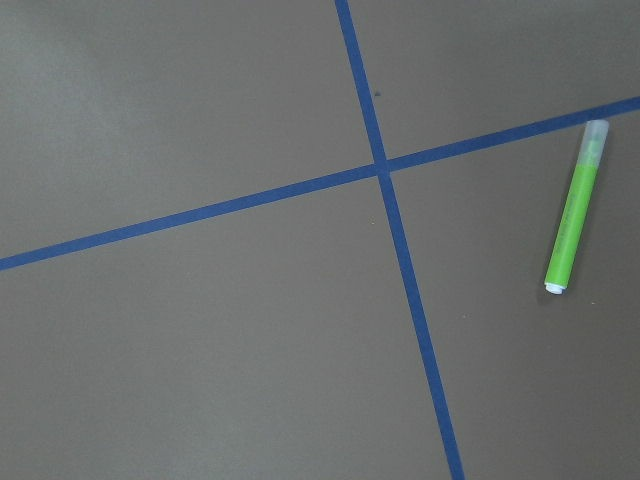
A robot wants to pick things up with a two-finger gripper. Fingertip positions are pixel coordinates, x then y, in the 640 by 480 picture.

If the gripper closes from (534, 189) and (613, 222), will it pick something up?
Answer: Yes

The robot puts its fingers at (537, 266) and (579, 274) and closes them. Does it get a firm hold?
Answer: No

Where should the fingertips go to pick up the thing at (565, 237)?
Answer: [[548, 201], [598, 213]]

